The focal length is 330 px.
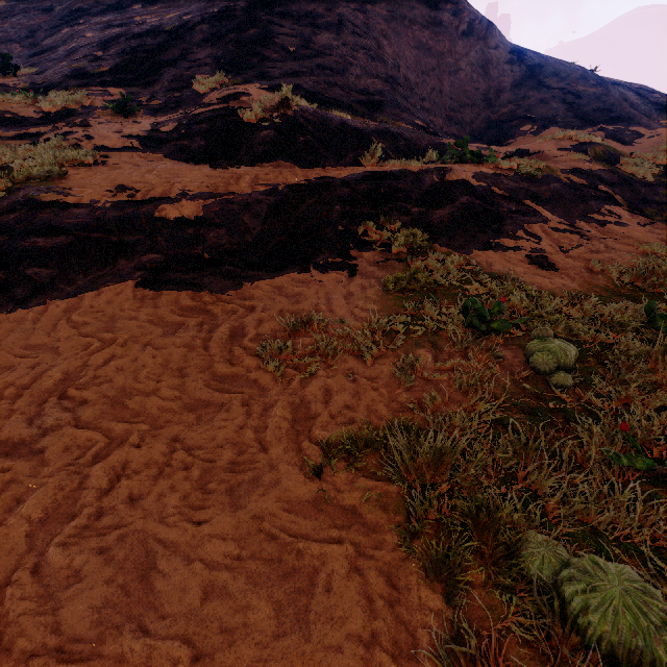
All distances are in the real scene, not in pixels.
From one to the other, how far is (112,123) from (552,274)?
982cm

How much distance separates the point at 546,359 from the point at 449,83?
1647 cm

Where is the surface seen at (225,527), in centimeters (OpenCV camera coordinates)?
(-52, 93, 160)

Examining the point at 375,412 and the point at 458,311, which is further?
the point at 458,311

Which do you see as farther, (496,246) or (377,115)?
(377,115)

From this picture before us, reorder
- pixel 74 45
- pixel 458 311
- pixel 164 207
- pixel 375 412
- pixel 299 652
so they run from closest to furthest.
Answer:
pixel 299 652 → pixel 375 412 → pixel 458 311 → pixel 164 207 → pixel 74 45

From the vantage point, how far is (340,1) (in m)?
12.8

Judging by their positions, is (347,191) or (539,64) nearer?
(347,191)

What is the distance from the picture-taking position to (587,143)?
1019cm

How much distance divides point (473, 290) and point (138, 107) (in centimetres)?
962

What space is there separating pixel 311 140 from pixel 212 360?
635 cm

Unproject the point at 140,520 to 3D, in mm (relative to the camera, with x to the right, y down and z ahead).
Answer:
(-957, 926, 1651)

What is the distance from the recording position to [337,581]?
1.38 meters

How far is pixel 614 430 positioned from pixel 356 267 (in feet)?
11.0

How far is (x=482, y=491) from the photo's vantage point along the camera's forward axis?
1.61m

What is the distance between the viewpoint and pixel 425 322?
11.3 ft

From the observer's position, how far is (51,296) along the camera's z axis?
3.83 metres

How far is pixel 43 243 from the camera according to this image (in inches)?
164

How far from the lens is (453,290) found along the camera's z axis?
4.18 m

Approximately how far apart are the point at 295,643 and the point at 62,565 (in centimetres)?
110

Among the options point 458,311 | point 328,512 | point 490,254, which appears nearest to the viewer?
point 328,512

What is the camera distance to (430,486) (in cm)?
178

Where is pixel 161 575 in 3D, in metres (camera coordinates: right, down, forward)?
(-0.74, 1.04, 1.43)
